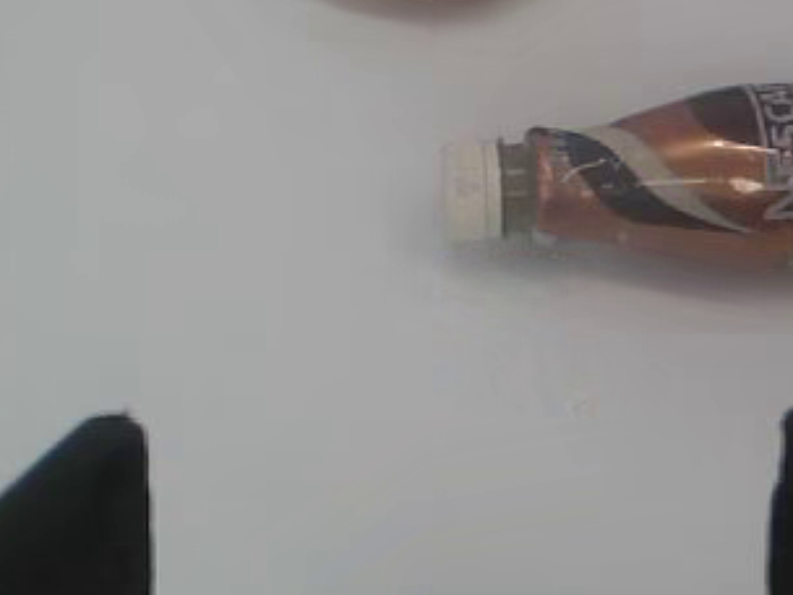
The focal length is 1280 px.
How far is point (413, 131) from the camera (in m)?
0.46
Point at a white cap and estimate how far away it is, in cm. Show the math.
Position in the image: (470, 163)
Endpoints: (473, 142), (473, 241)
Apparent size = 241 - 142 = 99 px
Actual size ≈ 3.1 cm
Depth = focal length × actual size / apparent size = 1280 × 3.1 / 99 = 40.1 cm
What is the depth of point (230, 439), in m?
0.38
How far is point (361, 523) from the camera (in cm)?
36.7
